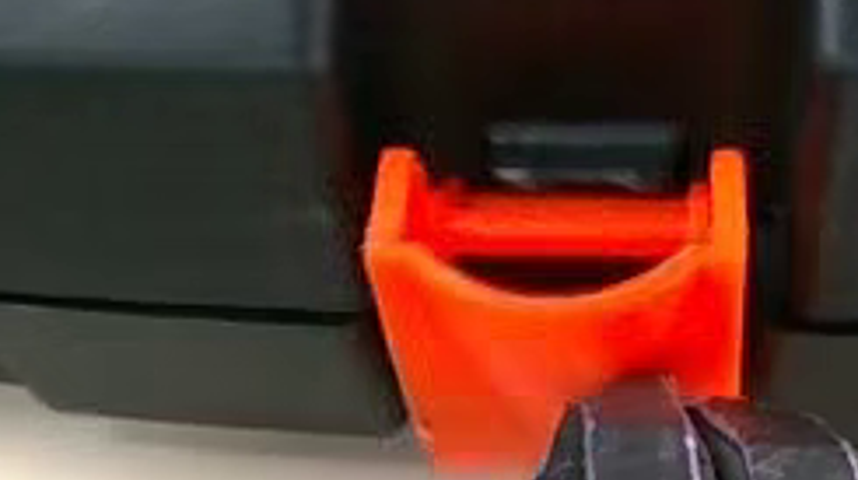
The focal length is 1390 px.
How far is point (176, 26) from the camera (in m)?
0.098
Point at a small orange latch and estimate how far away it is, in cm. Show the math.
Pixel: (488, 359)
Edges: (379, 307), (743, 311)
Size in pixels = √((743 - 379)² + (311 - 307)²) = 364 px
True size ≈ 2.8 cm
Depth = focal length · true size / size in pixels = 1390 · 2.8 / 364 = 10.7 cm
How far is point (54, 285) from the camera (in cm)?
12.2
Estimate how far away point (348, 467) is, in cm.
14.2
